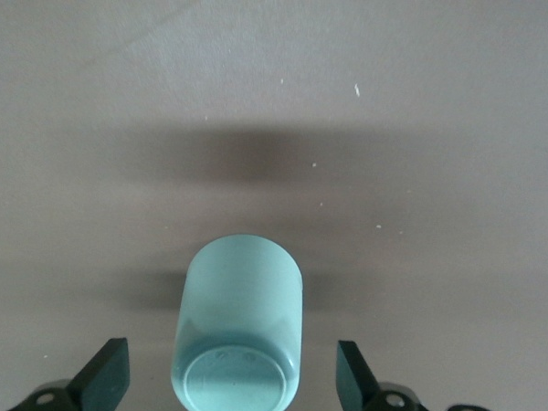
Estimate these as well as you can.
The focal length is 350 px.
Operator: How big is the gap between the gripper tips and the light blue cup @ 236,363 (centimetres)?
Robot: 2.3 cm
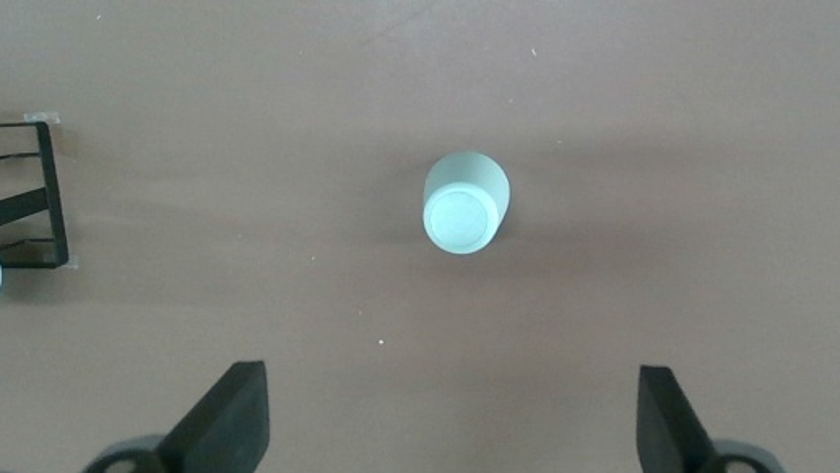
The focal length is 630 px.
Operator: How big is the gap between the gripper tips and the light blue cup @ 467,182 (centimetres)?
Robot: 30.6 cm
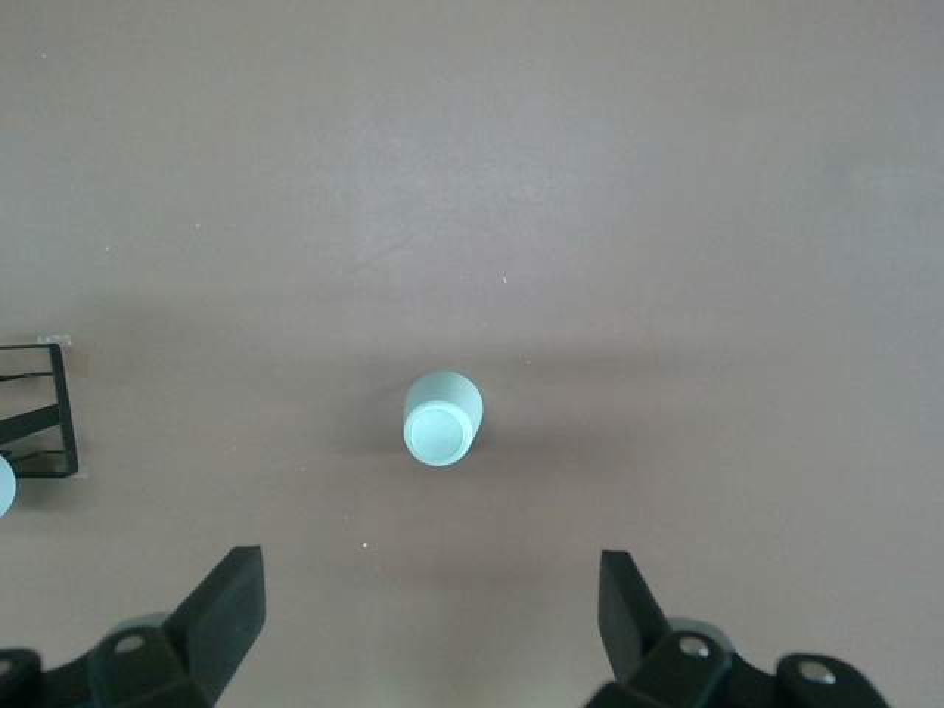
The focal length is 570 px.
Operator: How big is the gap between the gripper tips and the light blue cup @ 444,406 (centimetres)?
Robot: 29.6 cm
